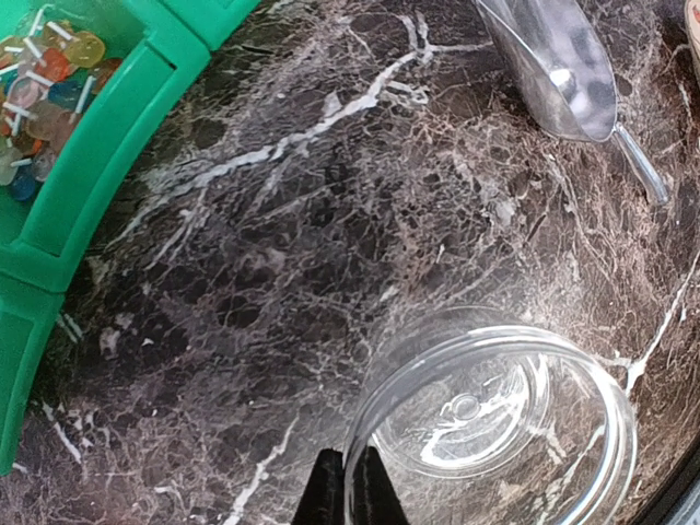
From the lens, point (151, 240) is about 16 centimeters away.
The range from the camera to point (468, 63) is 17 centimeters.
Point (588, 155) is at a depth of 17 centimeters.
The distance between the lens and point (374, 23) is 17 centimeters.
